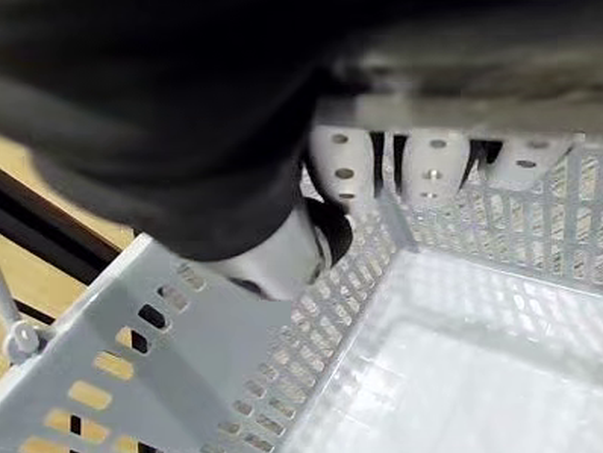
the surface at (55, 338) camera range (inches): 7.1
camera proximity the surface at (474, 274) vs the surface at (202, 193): surface at (202, 193)
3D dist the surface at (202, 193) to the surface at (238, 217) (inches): 0.4
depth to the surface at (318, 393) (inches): 13.3
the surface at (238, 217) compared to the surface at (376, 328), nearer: surface at (238, 217)
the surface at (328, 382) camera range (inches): 13.4
